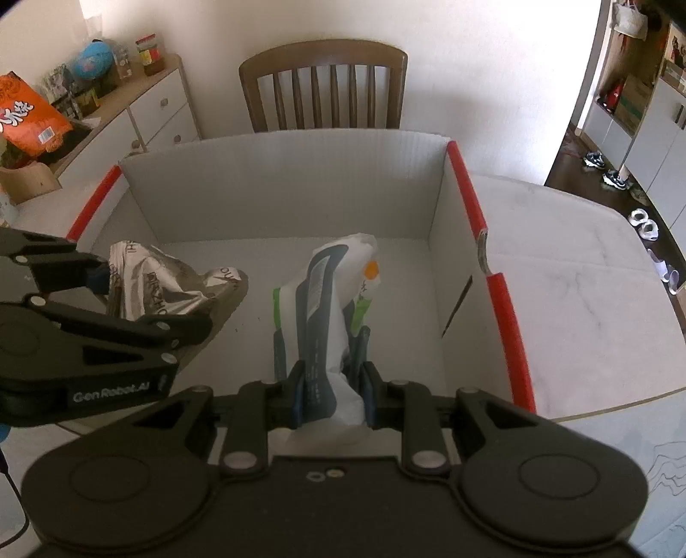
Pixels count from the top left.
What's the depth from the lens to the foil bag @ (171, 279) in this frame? 171 millimetres
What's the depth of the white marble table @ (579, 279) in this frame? 256 millimetres
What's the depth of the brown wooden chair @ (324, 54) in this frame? 683 millimetres
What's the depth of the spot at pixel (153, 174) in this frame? 225 millimetres
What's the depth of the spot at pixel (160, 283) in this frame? 167 millimetres
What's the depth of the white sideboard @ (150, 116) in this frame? 660 millimetres
